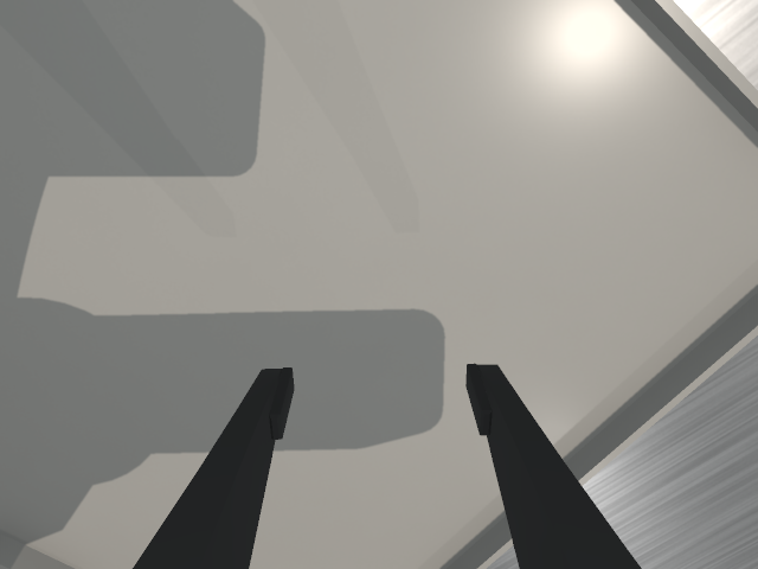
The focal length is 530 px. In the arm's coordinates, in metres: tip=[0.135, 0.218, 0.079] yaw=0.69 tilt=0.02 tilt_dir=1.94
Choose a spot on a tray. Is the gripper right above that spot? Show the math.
Tray: pixel (353, 256)
Spot straight below the gripper: (378, 321)
Gap right in the picture ~ -0.005 m
Gap up in the picture ~ 0.017 m
Picture right, in the arm's axes = (cos(yaw), sin(yaw)) = (cos(0.69), sin(0.69)) = (0.771, 0.637)
Picture up, in the arm's axes = (-sin(yaw), cos(yaw)) = (-0.637, 0.771)
Move = gap right * picture right + gap up * picture up = -0.005 * (0.771, 0.637) + 0.017 * (-0.637, 0.771) = (-0.015, 0.010) m
Goal = tip + move = (0.135, 0.218) + (-0.015, 0.010) = (0.120, 0.228) m
Distance to move = sqrt((-0.015)**2 + 0.010**2) = 0.018 m
Lined up (within 0.02 m)? 0.018 < 0.02, so yes
